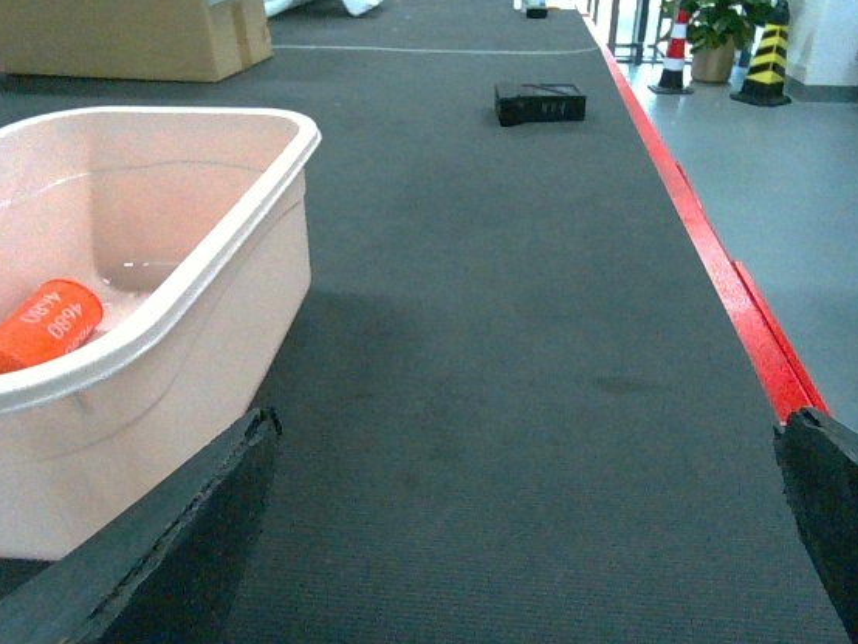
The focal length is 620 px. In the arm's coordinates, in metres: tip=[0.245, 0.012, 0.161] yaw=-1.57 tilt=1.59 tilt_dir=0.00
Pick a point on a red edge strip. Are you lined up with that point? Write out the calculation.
Red edge strip: pixel (784, 376)
Going straight down, the gripper lands: below the image
Gap right in the image ~ 0.215 m
Gap up in the image ~ 0.285 m
Image right, in the arm's axes = (cos(yaw), sin(yaw)) = (cos(-1.57), sin(-1.57)) = (0.001, -1.000)
Image up, in the arm's axes = (-sin(yaw), cos(yaw)) = (1.000, 0.001)
Move = gap right * image right + gap up * image up = 0.215 * (0.001, -1.000) + 0.285 * (1.000, 0.001) = (0.285, -0.215) m
Target = tip + move = (0.245, 0.012) + (0.285, -0.215) = (0.530, -0.203) m
Distance to move = sqrt(0.285**2 + (-0.215)**2) = 0.357 m
Lined up (within 0.02 m)? 0.357 >= 0.02, so no
